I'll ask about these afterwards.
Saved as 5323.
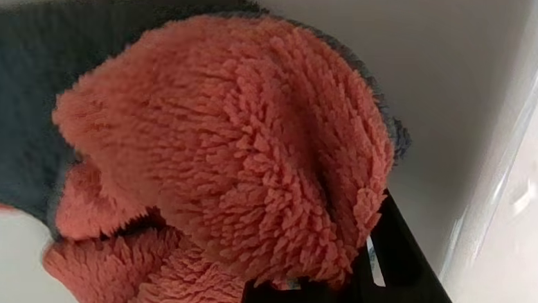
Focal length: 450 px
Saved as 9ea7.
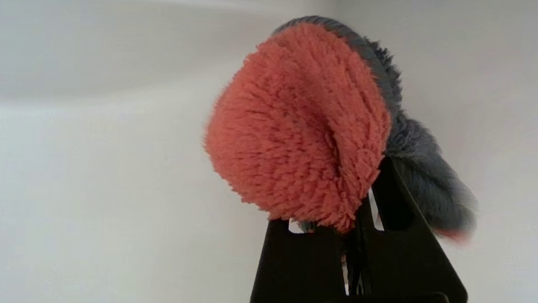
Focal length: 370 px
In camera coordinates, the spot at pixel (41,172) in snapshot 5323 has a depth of 6 inches.
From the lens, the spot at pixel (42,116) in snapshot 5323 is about 5 inches away.
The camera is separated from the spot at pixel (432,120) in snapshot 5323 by 7 inches.
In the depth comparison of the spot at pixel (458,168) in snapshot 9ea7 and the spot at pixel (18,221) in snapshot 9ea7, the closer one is the spot at pixel (458,168) in snapshot 9ea7.
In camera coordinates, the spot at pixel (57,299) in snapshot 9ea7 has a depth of 11 inches.
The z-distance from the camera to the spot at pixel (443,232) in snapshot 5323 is 8 inches.
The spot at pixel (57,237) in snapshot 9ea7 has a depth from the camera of 12 inches.
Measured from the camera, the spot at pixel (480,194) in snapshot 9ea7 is 10 inches away.
